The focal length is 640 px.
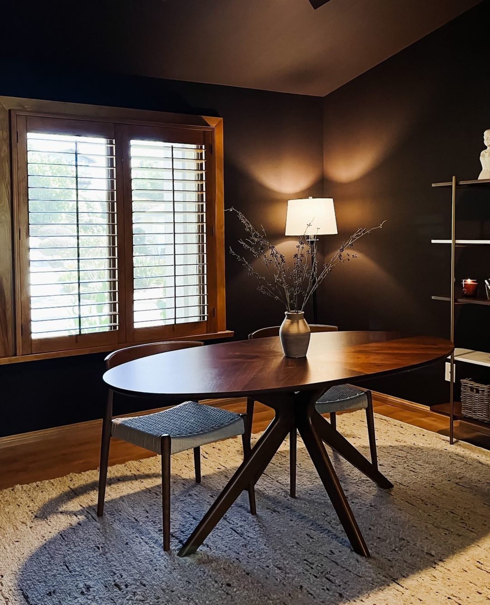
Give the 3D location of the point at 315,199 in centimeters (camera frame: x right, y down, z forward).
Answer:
(48, -70, 440)

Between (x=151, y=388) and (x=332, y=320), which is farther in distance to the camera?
(x=332, y=320)

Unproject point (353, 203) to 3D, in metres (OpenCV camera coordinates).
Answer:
(0.82, -0.75, 4.87)

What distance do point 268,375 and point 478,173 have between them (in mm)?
2305

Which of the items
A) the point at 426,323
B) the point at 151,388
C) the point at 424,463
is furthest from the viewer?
the point at 426,323

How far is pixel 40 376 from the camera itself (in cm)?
389

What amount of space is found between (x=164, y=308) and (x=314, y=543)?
6.70ft

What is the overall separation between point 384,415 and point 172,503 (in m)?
1.89

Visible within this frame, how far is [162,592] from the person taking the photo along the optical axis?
7.41 feet

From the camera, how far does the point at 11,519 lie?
9.30 ft

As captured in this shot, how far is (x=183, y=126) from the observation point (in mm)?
4242

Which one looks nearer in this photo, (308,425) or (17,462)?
(308,425)

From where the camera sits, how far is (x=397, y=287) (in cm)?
456

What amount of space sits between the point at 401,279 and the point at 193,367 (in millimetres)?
2372

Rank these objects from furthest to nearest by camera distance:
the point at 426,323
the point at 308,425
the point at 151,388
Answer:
the point at 426,323
the point at 308,425
the point at 151,388

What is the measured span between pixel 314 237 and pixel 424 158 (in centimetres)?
99

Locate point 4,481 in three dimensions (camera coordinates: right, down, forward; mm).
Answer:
(-1227, 914, 3285)

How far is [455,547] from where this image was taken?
8.37ft

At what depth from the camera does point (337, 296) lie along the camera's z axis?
199 inches

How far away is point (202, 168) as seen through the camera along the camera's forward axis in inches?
172

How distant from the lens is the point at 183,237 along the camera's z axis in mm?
4332

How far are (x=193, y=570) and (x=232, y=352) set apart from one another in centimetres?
94

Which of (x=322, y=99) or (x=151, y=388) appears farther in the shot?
(x=322, y=99)
